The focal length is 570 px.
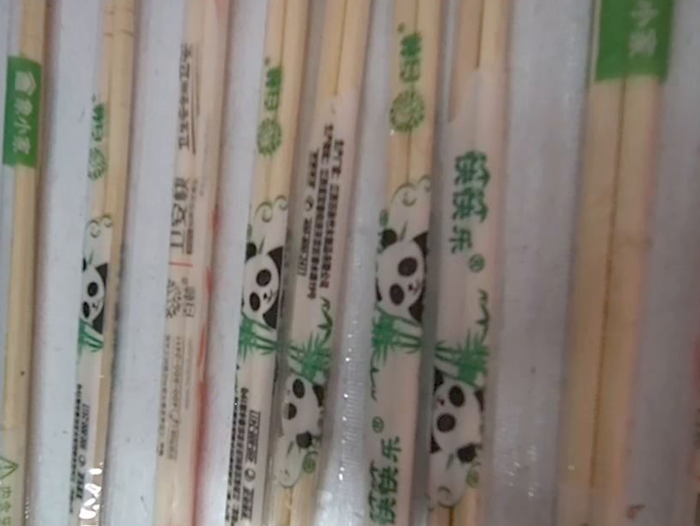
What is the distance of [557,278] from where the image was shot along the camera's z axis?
0.407 ft

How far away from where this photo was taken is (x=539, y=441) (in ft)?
0.40

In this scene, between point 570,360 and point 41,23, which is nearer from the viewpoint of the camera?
point 570,360

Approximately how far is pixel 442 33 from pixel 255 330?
0.07 metres

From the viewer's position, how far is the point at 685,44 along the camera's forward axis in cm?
11.9

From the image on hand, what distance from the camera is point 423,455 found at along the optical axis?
0.13 m

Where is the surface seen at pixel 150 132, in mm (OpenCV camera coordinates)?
(-54, -32, 155)

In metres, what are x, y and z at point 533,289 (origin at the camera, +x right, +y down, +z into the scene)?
(0.038, 0.006, 0.125)

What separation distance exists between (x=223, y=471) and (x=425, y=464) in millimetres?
55

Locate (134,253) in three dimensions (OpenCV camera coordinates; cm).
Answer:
(-6.0, -0.2, 15.5)

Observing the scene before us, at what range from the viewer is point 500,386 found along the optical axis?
125 millimetres

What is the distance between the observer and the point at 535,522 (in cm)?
12.2

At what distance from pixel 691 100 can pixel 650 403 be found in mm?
53

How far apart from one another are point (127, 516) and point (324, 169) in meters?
0.11

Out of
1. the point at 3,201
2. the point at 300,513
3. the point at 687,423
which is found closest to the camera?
the point at 687,423

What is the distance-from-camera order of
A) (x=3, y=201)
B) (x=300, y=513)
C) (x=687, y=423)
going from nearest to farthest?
(x=687, y=423), (x=300, y=513), (x=3, y=201)

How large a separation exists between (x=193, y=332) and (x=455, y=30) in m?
0.09

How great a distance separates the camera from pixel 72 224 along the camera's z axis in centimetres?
16.5

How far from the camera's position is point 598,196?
4.68 inches

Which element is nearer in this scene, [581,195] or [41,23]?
[581,195]

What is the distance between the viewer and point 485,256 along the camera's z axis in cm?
12.4

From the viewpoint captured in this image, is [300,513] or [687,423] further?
[300,513]

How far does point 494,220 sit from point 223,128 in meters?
0.07
